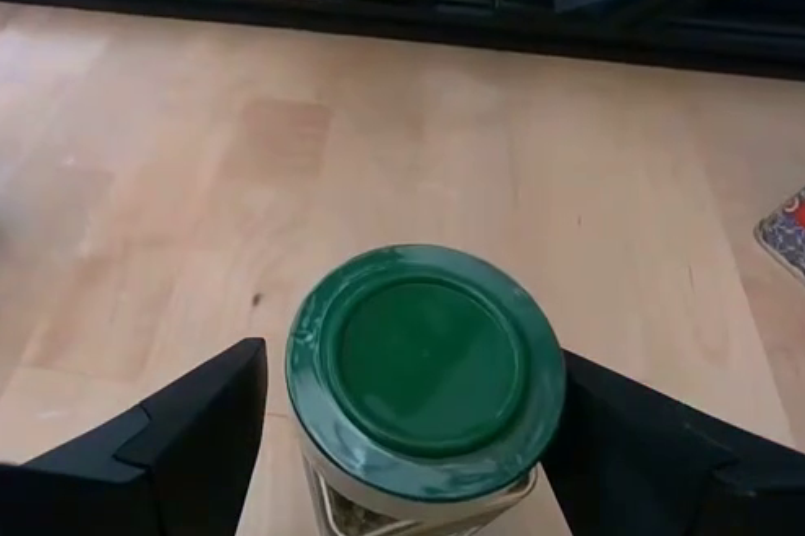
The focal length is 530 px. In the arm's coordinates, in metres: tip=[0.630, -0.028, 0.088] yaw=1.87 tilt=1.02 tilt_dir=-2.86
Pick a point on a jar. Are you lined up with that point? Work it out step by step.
Jar: pixel (424, 406)
Spot straight below the gripper: (392, 369)
Offset right in the image ≈ 0.001 m
Offset up in the image ≈ -0.020 m
Image right, in the arm's axes = (cos(yaw), sin(yaw)) = (cos(1.87), sin(1.87)) = (-0.295, 0.956)
Image up, in the arm's axes = (-sin(yaw), cos(yaw)) = (-0.956, -0.295)
Move = offset right * image right + offset up * image up = 0.001 * (-0.295, 0.956) + (-0.020) * (-0.956, -0.295) = (0.019, 0.007) m
New position = tip + move = (0.630, -0.028) + (0.019, 0.007) = (0.649, -0.021) m
Distance to move = sqrt(0.019^2 + 0.007^2) = 0.02025 m
Lined up (within 0.02 m)? 0.02025 >= 0.02, so no
